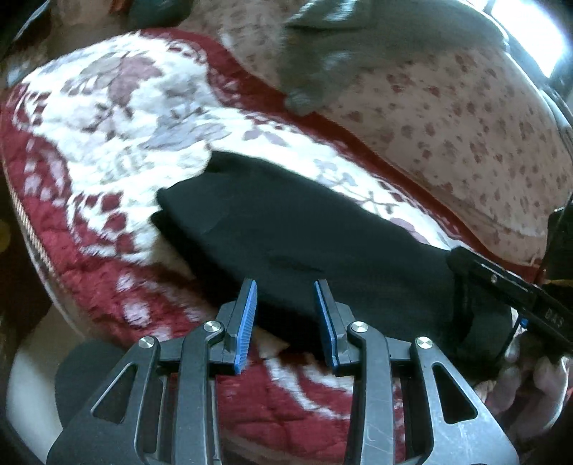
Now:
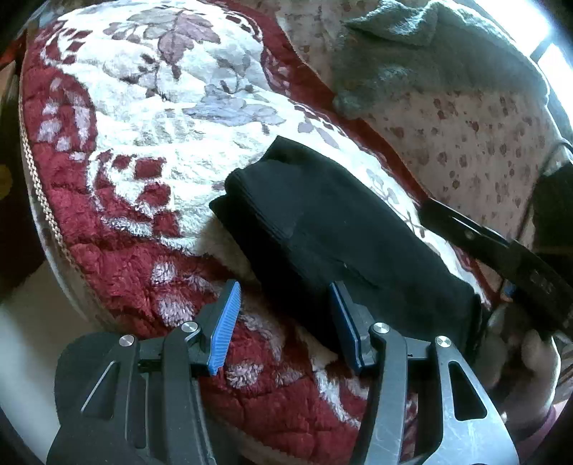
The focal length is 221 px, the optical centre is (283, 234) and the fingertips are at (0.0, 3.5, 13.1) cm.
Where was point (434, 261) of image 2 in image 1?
[403, 237]
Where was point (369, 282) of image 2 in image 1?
[318, 270]
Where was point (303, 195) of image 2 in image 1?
[229, 197]
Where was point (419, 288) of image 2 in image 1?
[381, 269]
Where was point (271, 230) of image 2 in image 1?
[192, 233]
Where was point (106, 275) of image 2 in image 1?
[87, 291]
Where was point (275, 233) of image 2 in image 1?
[197, 235]
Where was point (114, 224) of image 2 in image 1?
[89, 251]
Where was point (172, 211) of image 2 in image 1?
[129, 233]
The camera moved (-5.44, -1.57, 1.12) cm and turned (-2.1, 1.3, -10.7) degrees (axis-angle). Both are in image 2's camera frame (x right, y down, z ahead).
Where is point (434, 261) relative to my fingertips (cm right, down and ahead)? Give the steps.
Same point in image 1: (403, 237)
Lens distortion: too large to triangulate
Estimated depth ≈ 19.3 cm
Right of the camera ≈ 16.0 cm
Down from the camera ≈ 2.9 cm
From the fingertips = (right, down, depth) − fingertips = (16.0, 2.9, 19.3) − (0.0, 3.5, 13.1) = (16.0, -0.6, 6.2) cm
If I closed now, would that point be between the fingertips? no
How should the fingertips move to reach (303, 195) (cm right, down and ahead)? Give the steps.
Same point in image 1: (229, 197)
Lens distortion: small
Corrected for the turn = (229, 197) rotated by (2.1, -1.3, 10.7) degrees = (232, 178)
Shift in x = 232 − 303 = -71 px
Pixels from centre = 232 − 283 = -51 px
Depth = (focal length × move right − pixels from centre × move ahead) / shift = (221 × (-5.44) − (-51) × 1.12) / (-71) = (-1202.24 − (-57.12)) / (-71) = -1145.12 / (-71) = 16.1 cm
Right of the camera = (x − centre x) × depth / focal length = (303 − 283) × 16.1 / 221 = 1.5 cm
Down from the camera = (y − centre y) × depth / focal length = (195 − 234) × 16.1 / 221 = -2.8 cm
From the fingertips = (right, down, depth) − fingertips = (1.5, -2.8, 16.1) − (0.0, 3.5, 13.1) = (1.5, -6.3, 3.0) cm
If I closed now, would that point be between the fingertips? no
